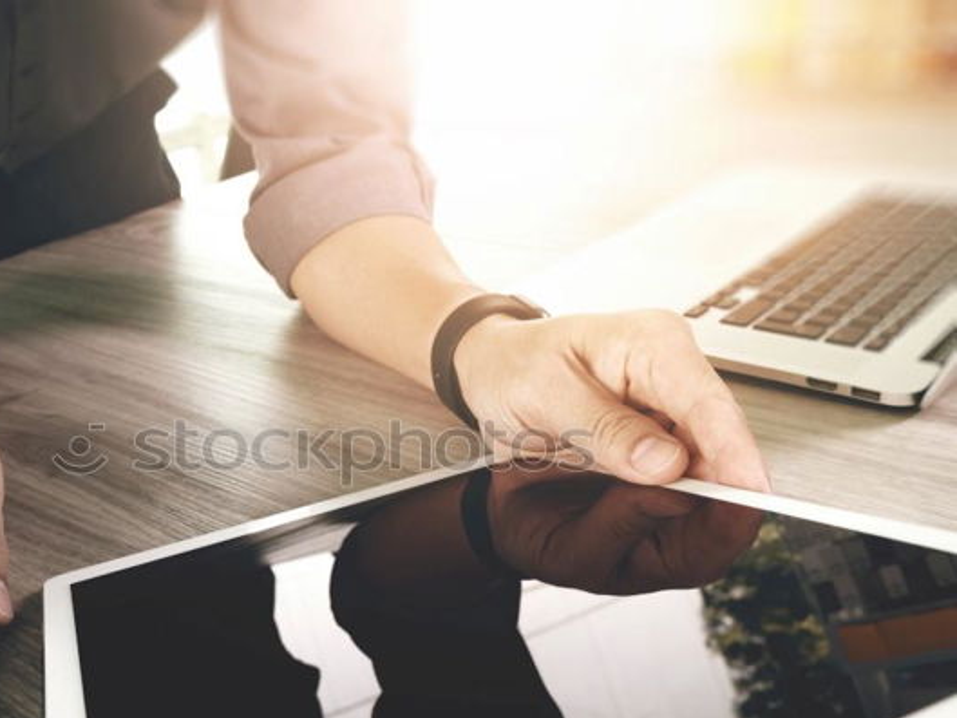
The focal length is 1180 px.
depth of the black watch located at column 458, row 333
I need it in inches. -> The camera sees the black watch located at column 458, row 333 at a depth of 21.3 inches.
